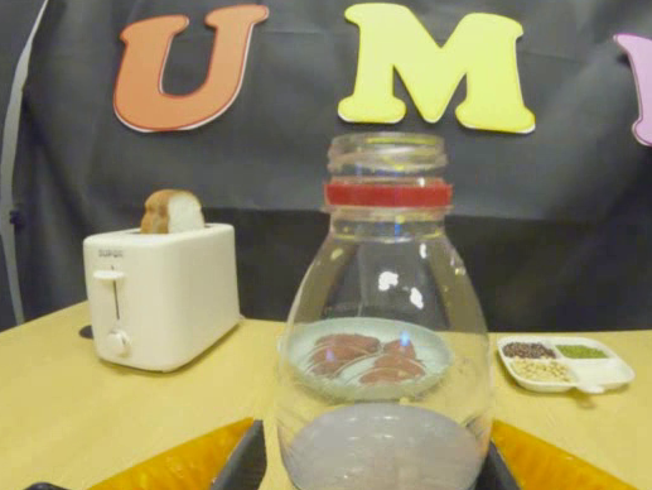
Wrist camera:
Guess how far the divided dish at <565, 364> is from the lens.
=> 401 millimeters
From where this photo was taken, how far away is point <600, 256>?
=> 628 millimeters
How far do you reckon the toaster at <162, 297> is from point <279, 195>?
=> 331 millimeters
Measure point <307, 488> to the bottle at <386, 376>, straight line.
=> 50 millimeters
